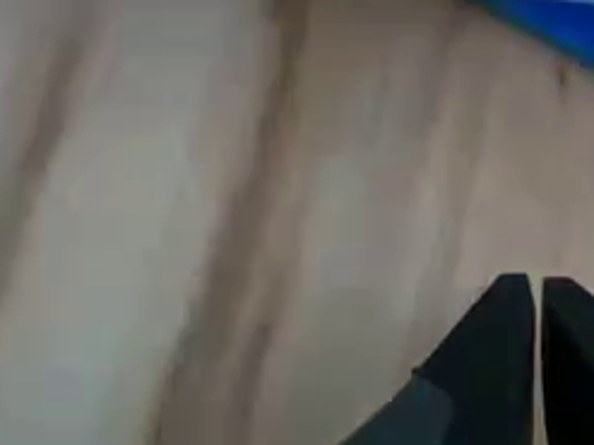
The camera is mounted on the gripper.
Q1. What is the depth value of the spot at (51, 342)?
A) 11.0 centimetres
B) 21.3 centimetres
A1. A

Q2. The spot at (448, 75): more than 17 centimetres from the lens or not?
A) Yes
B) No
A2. B

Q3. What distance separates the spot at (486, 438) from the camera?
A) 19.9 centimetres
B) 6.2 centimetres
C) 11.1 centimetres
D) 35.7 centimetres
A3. B

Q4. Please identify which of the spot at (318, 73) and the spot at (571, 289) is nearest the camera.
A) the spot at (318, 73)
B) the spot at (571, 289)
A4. B

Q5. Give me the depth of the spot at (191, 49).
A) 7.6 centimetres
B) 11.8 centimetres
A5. B

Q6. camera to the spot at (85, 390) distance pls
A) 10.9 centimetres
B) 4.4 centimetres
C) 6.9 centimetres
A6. A

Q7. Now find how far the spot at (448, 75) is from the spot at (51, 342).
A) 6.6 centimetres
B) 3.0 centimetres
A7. A

